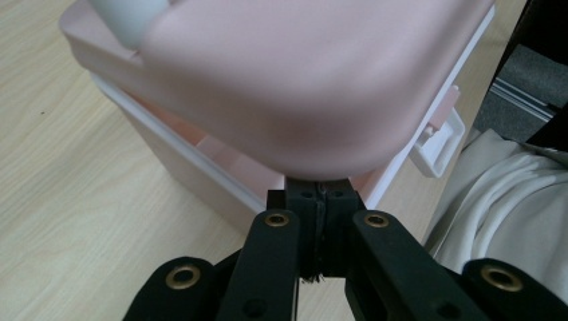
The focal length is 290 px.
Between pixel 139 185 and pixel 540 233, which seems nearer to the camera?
pixel 139 185

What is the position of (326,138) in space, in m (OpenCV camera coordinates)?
(0.013, -0.007, 0.087)

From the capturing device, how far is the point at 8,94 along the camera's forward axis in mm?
271

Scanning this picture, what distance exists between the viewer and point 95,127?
26.7cm

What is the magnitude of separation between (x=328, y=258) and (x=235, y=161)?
0.193 m

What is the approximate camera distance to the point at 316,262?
0.084 m

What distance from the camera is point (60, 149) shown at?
256 mm

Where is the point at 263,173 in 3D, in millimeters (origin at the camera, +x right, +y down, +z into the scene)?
(-19, 11, 264)

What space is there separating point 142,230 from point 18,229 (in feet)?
0.308

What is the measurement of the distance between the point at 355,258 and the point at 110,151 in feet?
0.840

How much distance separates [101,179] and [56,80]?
120 millimetres

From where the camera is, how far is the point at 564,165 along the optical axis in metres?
0.360

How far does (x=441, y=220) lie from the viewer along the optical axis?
1.176 ft

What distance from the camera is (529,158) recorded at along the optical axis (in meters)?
0.377

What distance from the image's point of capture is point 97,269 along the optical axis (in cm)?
22.1

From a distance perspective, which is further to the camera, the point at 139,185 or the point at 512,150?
the point at 512,150

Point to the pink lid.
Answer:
[295,74]

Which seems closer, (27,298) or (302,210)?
(302,210)
